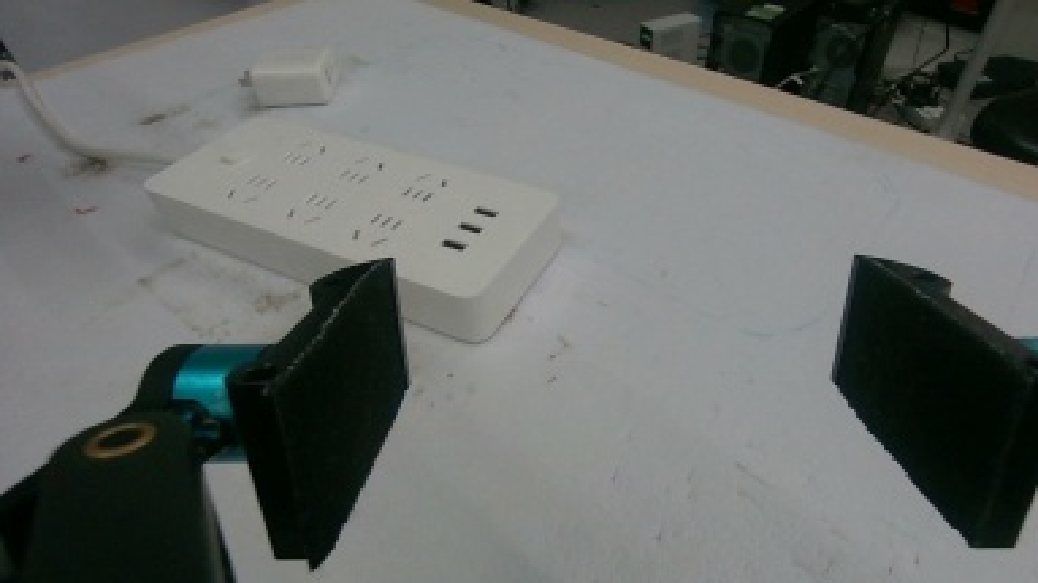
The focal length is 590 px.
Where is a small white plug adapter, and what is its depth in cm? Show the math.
Pixel: (294, 74)
Edge pixels: (242, 81), (337, 75)
Size in the image = sqrt((337 - 242)**2 + (81 - 75)**2) = 95 px
True size ~ 6.8 cm
Distance = focal length * true size / size in the image = 590 * 6.8 / 95 = 42.2 cm
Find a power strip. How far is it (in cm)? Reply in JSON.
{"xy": [304, 199], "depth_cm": 29.9}
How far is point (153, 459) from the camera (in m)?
0.063
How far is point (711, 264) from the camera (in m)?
0.301
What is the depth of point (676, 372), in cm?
25.2
